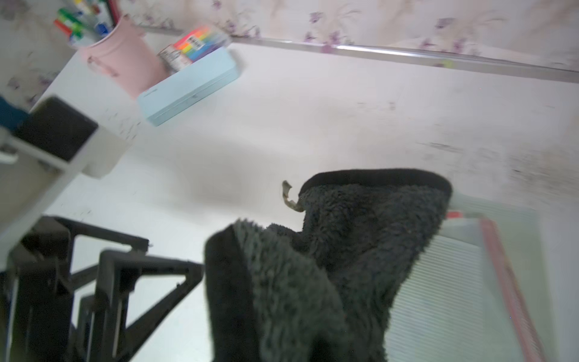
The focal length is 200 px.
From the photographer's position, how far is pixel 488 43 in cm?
35.7

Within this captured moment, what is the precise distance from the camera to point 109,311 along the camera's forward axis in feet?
0.37

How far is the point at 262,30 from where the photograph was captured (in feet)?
1.53

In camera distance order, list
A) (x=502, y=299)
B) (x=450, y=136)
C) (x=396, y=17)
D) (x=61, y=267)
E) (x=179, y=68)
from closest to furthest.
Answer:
(x=61, y=267) < (x=502, y=299) < (x=450, y=136) < (x=396, y=17) < (x=179, y=68)

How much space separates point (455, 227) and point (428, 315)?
0.367 ft

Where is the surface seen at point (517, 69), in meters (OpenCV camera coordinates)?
(0.393, -0.178, 0.347)

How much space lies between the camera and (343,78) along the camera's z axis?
37.8cm

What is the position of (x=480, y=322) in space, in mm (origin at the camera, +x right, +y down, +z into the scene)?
(223, 154, 234)

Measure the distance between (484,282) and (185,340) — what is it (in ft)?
1.25

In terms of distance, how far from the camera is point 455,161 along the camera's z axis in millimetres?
304

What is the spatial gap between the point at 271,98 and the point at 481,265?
15.16 inches

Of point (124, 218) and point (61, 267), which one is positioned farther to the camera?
point (124, 218)

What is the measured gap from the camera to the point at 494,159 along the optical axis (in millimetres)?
300

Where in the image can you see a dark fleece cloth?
(329, 250)

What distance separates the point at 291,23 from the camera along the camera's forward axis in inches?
17.15

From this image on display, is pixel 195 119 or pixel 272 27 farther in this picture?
pixel 272 27

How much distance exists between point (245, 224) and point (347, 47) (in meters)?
0.47

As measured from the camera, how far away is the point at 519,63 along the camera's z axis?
0.36m
